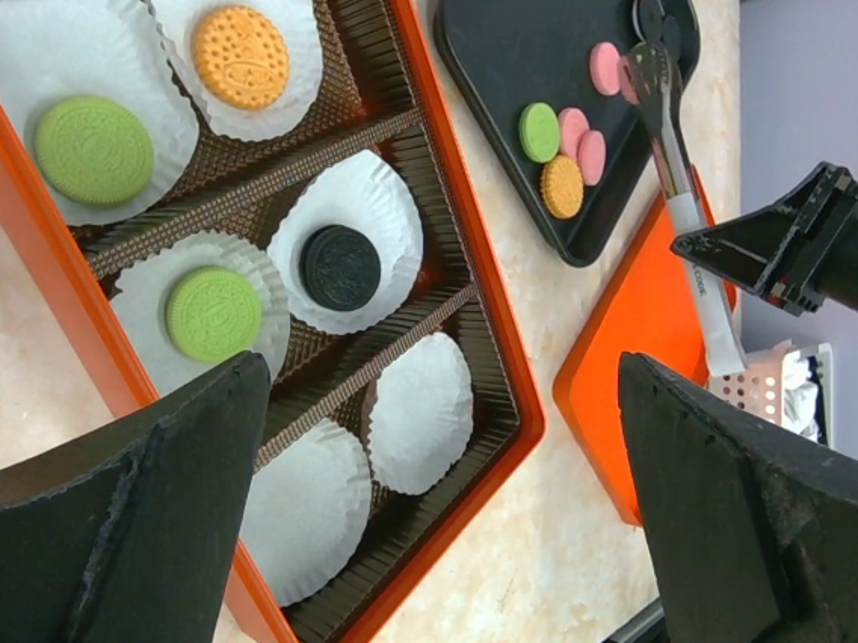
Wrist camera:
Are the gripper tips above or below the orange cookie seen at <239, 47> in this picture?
below
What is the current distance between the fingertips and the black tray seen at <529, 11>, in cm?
42
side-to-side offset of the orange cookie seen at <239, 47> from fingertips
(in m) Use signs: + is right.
-0.09
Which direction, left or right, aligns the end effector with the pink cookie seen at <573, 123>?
right
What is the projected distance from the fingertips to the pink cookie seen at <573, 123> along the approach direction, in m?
0.35
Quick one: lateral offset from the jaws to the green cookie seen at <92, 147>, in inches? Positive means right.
-6
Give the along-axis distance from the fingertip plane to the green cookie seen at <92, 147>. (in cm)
13
